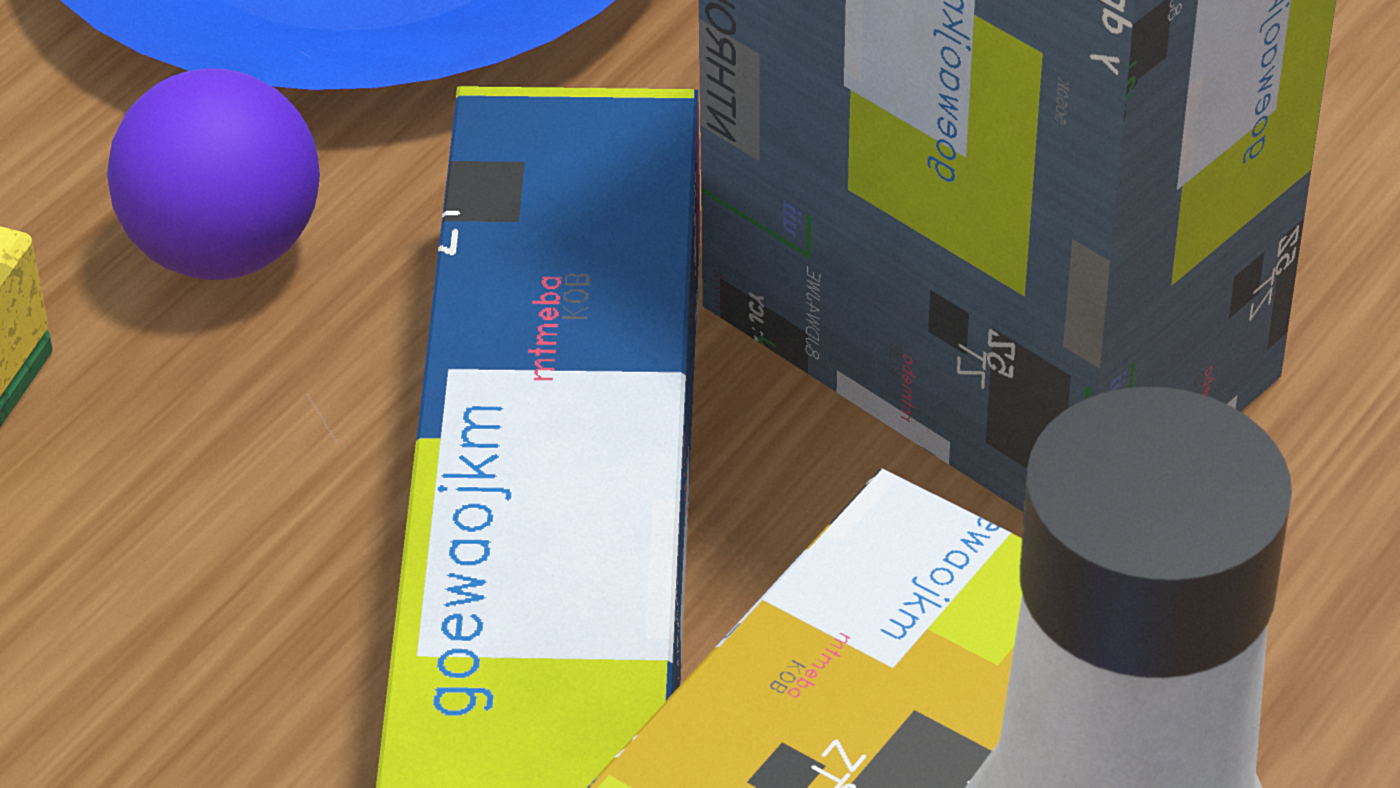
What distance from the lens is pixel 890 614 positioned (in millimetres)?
604

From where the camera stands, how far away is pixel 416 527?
0.67 m

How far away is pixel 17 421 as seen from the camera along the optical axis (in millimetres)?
747

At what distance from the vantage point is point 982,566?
0.61m

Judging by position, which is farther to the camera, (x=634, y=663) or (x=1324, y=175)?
(x=1324, y=175)

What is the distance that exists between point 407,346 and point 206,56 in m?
0.09

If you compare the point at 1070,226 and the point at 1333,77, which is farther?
the point at 1333,77

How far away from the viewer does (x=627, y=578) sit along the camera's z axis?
0.66 m

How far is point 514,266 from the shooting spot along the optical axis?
71.9 centimetres

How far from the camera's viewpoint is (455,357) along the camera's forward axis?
70.2 centimetres

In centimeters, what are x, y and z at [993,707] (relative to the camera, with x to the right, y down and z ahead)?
(4.7, 5.0, 59.0)

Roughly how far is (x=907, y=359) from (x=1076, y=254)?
0.07 metres

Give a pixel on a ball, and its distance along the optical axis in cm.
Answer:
[213, 174], 74.4 cm

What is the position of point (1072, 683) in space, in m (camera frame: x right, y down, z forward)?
(0.043, 0.034, 0.425)

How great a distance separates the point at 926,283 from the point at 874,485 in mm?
91

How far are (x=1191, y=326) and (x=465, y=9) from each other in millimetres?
206

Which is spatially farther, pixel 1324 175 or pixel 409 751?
pixel 1324 175

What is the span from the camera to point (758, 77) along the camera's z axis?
0.71m
